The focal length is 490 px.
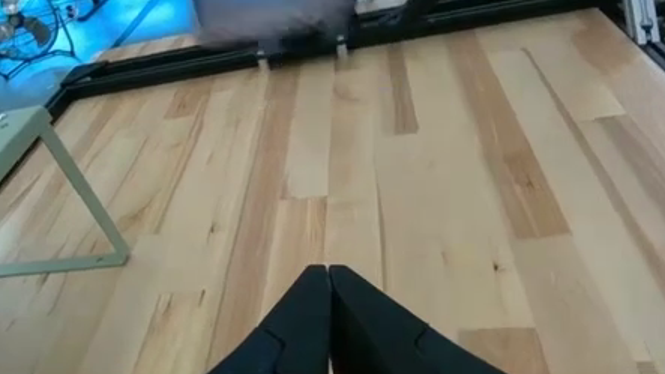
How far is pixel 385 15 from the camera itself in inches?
27.33

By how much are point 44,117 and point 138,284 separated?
0.506ft

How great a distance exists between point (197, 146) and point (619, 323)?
436 mm

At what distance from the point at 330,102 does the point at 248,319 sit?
30.7 centimetres

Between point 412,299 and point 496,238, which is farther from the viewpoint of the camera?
point 496,238

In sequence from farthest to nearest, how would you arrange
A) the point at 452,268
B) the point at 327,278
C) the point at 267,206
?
the point at 267,206 → the point at 452,268 → the point at 327,278

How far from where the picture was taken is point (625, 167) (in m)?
0.412

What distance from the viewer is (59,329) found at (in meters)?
0.372

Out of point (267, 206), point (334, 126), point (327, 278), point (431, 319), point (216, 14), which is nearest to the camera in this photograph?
point (327, 278)

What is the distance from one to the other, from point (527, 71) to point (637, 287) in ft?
0.990

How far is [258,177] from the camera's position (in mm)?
488

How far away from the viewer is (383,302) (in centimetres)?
8.6

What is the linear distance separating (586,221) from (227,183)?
1.040 feet

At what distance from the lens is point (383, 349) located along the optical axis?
68 mm

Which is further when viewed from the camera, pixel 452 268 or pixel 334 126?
pixel 334 126

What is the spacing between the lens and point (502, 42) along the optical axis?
0.620 metres

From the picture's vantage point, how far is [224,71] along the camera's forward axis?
2.328 ft

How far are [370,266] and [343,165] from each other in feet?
0.445

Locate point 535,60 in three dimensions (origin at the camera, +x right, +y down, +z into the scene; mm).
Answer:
(225, -141, 572)

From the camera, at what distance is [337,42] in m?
0.664

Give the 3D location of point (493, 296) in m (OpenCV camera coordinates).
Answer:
(0.107, 0.074, 0.336)

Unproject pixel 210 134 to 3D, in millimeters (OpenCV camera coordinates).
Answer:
(-147, -63, 574)

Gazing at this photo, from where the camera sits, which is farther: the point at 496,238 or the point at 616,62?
the point at 616,62
